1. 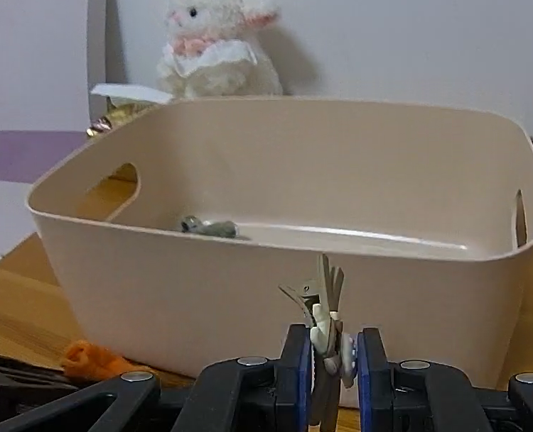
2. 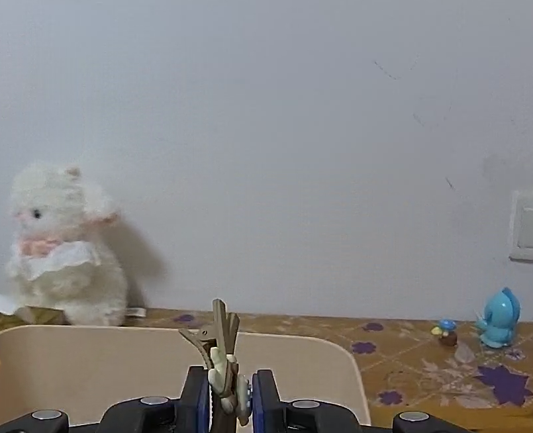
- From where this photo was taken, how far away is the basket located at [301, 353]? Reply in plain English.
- The depth of the basket located at [301, 353] is 0.356 meters.
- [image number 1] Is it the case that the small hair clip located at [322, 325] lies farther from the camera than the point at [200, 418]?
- Yes.
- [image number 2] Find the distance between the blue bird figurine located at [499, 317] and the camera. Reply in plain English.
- The camera sees the blue bird figurine located at [499, 317] at a depth of 0.531 meters.
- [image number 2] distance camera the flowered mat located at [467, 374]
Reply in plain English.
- The camera sees the flowered mat located at [467, 374] at a depth of 0.493 meters.
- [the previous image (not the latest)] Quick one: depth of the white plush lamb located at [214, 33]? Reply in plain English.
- Relative to the camera, the white plush lamb located at [214, 33] sits at a depth of 0.603 meters.
